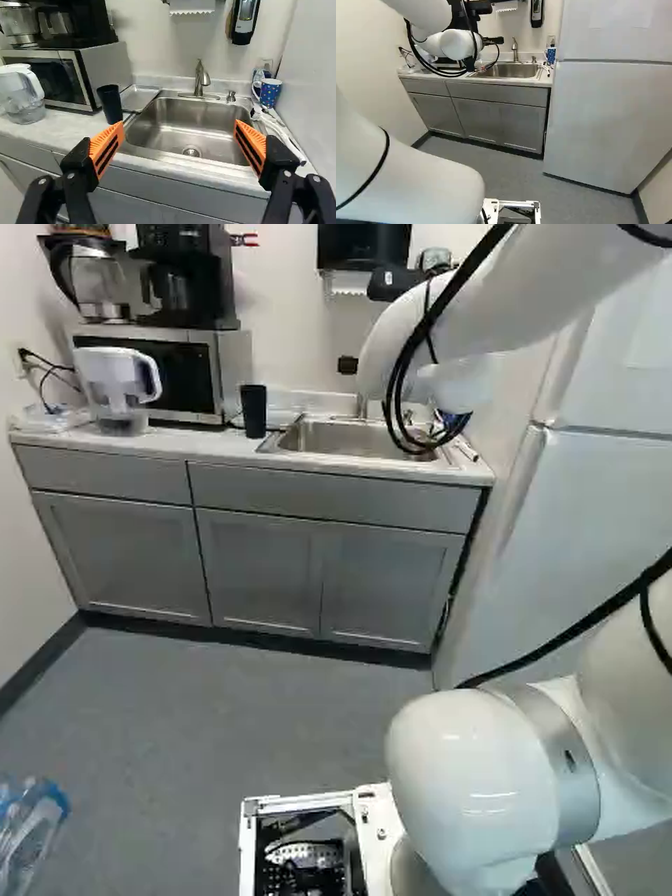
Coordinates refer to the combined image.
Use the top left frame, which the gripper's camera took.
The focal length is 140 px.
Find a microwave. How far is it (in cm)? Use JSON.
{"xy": [104, 72], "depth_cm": 73.6}
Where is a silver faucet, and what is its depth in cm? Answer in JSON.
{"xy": [201, 80], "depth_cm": 78.2}
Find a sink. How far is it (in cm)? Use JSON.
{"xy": [187, 120], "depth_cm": 89.3}
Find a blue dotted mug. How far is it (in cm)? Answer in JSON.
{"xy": [269, 92], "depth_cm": 69.9}
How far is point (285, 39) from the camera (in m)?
0.730
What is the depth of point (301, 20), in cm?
57.8
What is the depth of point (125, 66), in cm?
91.9
